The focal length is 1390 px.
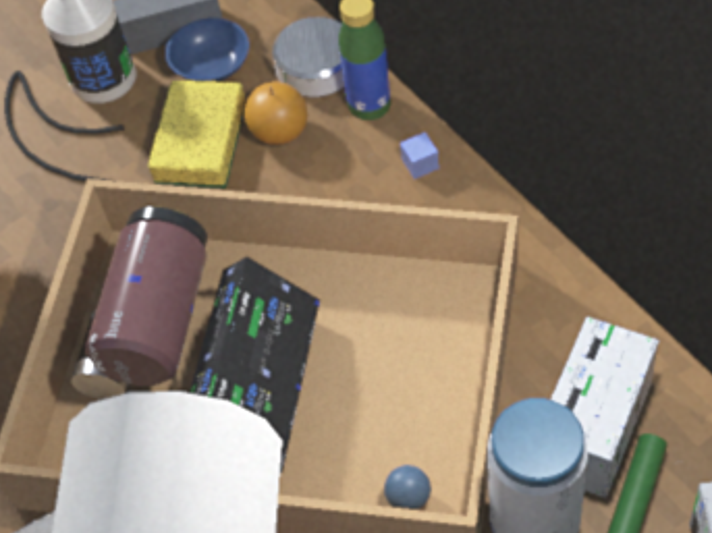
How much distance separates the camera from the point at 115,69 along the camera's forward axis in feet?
4.686

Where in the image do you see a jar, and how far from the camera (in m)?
[536, 478], 1.006 m

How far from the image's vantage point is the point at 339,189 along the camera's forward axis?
136.3 centimetres

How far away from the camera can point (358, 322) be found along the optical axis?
50.08 inches

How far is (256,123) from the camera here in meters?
1.366

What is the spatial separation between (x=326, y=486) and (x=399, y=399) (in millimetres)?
103

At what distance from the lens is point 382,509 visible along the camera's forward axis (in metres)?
1.088

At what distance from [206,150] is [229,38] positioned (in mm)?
166

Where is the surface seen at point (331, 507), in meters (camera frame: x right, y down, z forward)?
(-0.020, 0.190, 1.093)

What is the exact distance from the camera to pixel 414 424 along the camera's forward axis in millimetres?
1208

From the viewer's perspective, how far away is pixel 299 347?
1.224 meters

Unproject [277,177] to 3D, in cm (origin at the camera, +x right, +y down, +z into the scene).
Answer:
(-7.8, -8.8, 137.9)

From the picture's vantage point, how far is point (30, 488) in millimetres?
1159
